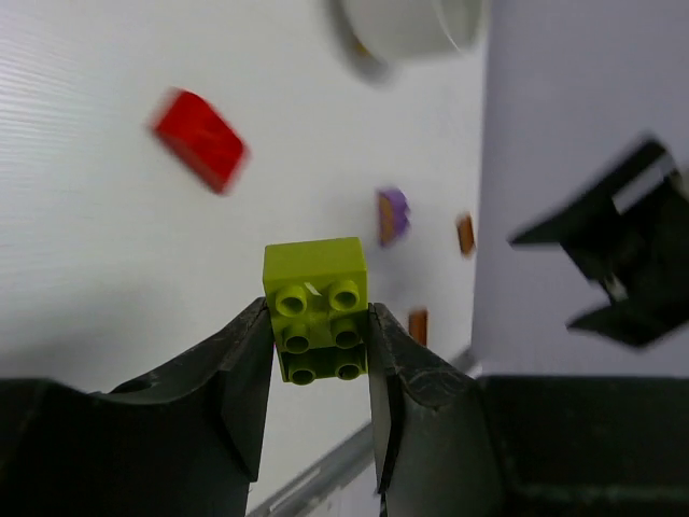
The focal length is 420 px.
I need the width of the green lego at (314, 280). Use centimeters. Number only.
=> 3.0
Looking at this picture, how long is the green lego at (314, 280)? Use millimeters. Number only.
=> 48
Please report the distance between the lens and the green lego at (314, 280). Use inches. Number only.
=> 5.1
